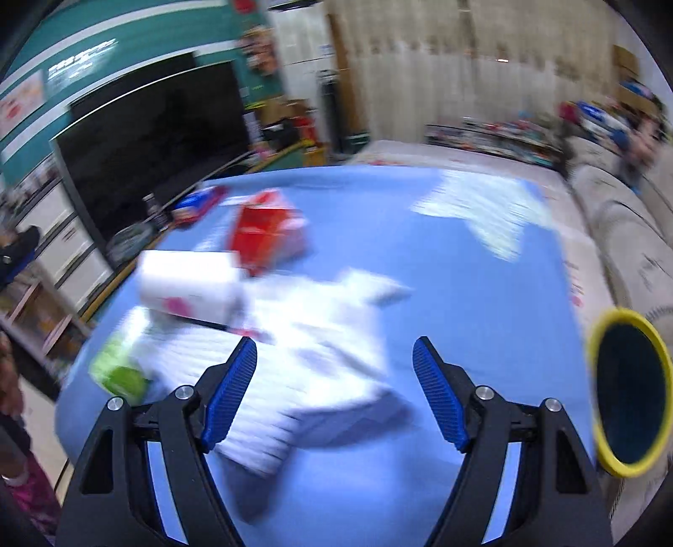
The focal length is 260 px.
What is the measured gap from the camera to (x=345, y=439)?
0.485ft

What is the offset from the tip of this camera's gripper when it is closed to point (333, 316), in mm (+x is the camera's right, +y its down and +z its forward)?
(-1, -5, 72)

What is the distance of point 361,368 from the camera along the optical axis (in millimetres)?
175

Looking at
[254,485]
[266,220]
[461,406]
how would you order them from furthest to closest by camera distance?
1. [266,220]
2. [254,485]
3. [461,406]

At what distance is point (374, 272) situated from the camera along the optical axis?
25.4cm

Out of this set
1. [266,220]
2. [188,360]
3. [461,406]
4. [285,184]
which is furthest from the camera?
[285,184]

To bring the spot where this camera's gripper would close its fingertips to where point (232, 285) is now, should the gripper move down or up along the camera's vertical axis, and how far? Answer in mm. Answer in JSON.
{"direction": "up", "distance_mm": 28}

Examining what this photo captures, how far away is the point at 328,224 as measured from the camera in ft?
1.064

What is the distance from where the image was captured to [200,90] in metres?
1.303

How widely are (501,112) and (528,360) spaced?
109.19 inches

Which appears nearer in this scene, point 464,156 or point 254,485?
point 254,485

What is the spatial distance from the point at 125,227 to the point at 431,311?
5.532 ft

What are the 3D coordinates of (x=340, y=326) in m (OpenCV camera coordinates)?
(0.005, 0.039, 0.194)

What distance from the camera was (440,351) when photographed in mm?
182

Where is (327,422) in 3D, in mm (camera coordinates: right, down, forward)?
(-5, 102, 159)

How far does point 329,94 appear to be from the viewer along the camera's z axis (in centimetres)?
189.7

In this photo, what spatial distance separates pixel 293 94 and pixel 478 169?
5.903 ft

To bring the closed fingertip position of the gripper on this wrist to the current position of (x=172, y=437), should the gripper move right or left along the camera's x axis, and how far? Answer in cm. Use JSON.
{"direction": "left", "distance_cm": 4.5}

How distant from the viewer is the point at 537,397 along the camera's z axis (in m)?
0.133

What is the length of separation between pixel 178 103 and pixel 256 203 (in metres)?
1.681

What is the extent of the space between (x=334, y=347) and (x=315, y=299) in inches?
2.15

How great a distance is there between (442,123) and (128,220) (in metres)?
2.815

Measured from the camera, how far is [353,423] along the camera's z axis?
0.156 m

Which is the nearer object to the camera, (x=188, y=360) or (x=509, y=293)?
(x=188, y=360)

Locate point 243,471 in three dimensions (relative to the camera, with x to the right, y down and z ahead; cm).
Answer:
(-6.4, 13.8, 13.6)

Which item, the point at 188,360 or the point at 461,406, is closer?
the point at 461,406

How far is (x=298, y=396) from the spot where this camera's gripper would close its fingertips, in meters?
0.065
